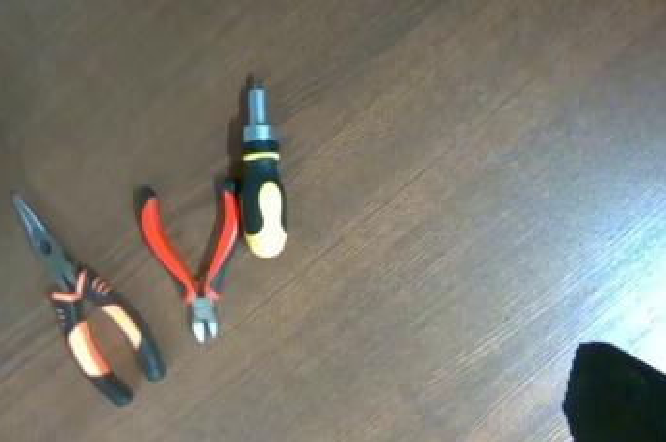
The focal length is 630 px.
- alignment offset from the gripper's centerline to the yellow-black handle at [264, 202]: 0.003 metres left, then 0.129 metres down
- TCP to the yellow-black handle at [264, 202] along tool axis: 0.277 metres
